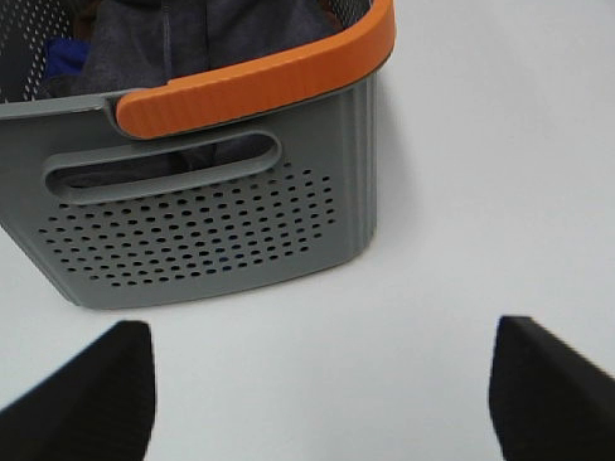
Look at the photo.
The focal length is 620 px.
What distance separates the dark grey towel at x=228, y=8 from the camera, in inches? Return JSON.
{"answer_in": 19.6}
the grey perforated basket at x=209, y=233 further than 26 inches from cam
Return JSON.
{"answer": false}
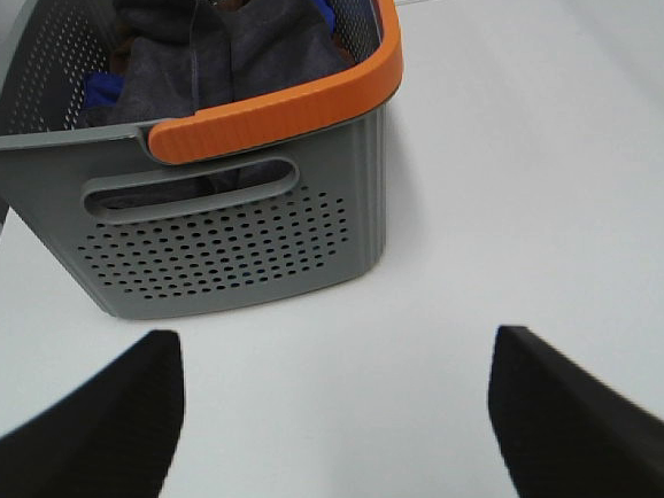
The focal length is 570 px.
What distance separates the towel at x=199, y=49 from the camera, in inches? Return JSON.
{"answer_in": 19.2}
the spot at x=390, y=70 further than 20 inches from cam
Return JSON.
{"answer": false}
